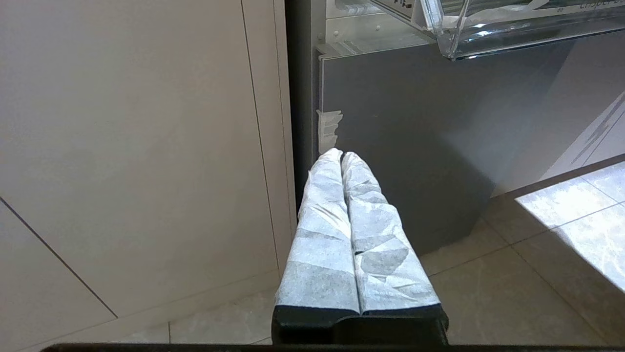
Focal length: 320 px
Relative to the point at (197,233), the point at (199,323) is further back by 0.209 m.
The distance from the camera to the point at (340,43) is 0.545 m.
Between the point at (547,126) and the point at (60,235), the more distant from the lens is the point at (547,126).
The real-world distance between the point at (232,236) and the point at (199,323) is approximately 0.359 m.
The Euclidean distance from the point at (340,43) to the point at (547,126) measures 0.912 m.
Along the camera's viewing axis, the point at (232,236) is 0.818 m out.
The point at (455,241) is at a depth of 1.188 m.
